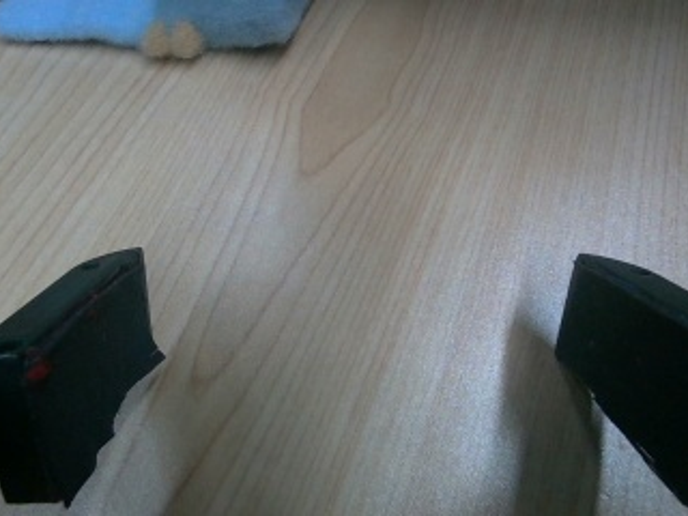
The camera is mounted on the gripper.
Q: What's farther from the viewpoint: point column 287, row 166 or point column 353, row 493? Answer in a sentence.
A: Depth comparison of point column 287, row 166 and point column 353, row 493: the farther is point column 287, row 166.
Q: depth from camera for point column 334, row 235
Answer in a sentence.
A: Measured from the camera, point column 334, row 235 is 11.6 centimetres away.
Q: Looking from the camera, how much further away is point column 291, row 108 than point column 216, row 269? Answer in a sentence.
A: The extra depth of point column 291, row 108 over point column 216, row 269 is 2.4 centimetres.
